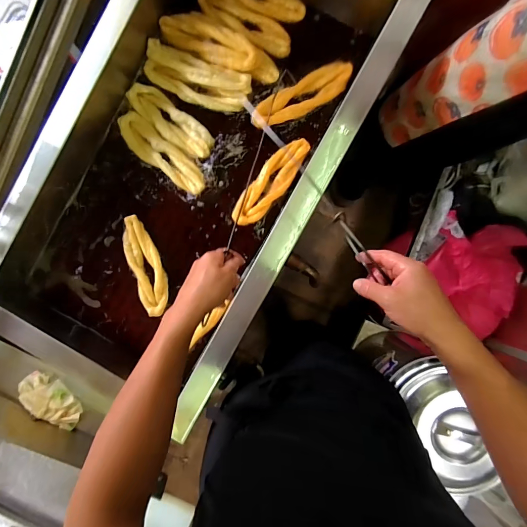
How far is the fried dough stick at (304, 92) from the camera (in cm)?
75.6
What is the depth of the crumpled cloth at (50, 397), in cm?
73.3
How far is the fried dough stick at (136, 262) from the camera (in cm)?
80.3
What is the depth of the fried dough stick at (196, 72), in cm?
76.0
